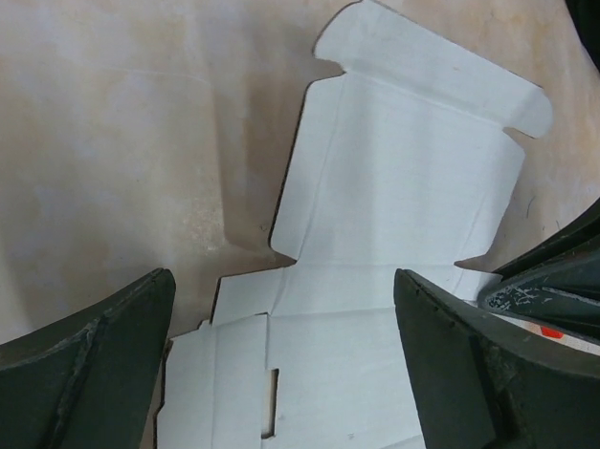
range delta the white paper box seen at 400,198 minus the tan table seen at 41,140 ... 8.4 centimetres
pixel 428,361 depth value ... 11.5 centimetres
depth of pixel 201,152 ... 16.0 centimetres
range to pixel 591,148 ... 37.7 centimetres
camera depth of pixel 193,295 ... 15.9 centimetres
